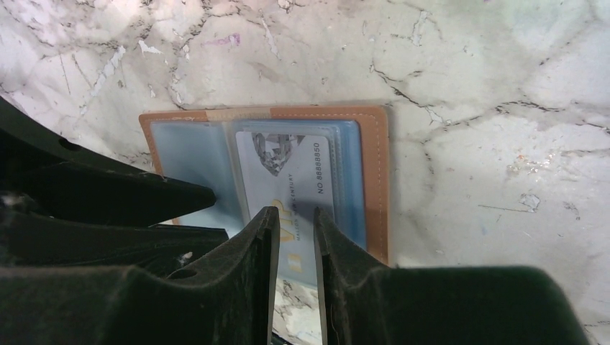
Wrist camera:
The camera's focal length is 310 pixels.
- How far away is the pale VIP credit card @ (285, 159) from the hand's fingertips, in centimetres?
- 2.7 centimetres
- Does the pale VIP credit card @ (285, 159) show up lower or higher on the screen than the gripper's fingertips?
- higher
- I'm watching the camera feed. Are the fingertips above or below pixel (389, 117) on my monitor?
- below
